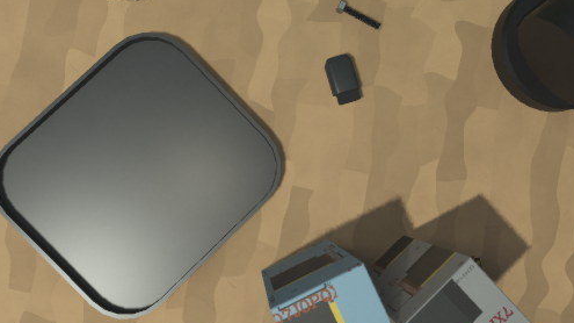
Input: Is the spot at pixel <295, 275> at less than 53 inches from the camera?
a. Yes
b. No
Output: a. Yes
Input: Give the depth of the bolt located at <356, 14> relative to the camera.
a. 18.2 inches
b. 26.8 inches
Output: b. 26.8 inches
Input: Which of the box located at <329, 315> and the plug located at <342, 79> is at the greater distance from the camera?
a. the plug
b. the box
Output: a. the plug
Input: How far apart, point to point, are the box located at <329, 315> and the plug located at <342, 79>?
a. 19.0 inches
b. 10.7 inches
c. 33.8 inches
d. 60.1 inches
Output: b. 10.7 inches
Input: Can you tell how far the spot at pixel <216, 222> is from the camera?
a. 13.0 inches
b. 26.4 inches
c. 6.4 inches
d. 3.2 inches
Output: b. 26.4 inches
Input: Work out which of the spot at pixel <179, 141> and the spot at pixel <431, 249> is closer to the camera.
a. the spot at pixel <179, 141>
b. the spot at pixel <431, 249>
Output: b. the spot at pixel <431, 249>
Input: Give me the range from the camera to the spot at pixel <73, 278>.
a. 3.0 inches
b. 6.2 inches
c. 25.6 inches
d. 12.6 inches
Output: c. 25.6 inches
